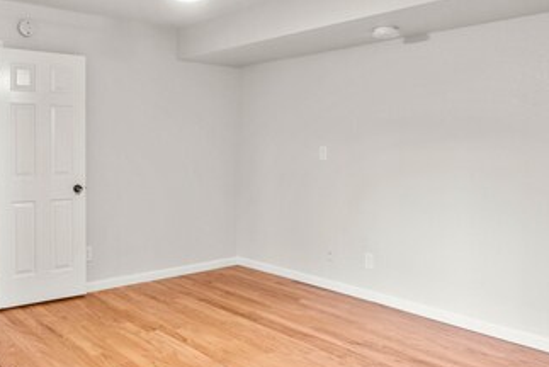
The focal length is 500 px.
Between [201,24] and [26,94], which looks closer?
[26,94]

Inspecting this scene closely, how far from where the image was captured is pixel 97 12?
4344mm

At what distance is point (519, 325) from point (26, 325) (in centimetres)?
352

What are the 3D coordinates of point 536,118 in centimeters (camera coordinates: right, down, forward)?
(174, -45, 352)

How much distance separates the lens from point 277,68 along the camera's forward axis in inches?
205

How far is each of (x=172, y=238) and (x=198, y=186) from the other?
619 millimetres

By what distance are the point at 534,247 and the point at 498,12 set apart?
5.19ft

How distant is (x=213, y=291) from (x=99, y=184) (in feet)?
4.77

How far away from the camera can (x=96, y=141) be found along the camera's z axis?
14.9 feet

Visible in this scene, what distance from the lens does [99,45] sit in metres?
4.49

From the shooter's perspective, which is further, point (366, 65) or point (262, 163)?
point (262, 163)

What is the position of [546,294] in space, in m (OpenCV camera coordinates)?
(1.78, 0.72, 3.53)

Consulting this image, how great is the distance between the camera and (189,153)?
525 cm

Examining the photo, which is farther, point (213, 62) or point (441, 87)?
point (213, 62)

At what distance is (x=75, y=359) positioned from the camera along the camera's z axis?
3136mm

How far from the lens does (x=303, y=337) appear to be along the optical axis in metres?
3.64

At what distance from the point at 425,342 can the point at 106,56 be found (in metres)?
3.57

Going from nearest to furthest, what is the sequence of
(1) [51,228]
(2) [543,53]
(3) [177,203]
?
(2) [543,53] < (1) [51,228] < (3) [177,203]

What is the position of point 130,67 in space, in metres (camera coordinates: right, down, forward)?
(-1.41, -1.13, 4.71)

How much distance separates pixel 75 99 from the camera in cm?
425

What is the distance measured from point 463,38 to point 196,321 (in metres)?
2.92

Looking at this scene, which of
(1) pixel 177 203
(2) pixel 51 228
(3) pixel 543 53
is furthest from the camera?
(1) pixel 177 203

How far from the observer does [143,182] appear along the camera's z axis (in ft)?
16.1
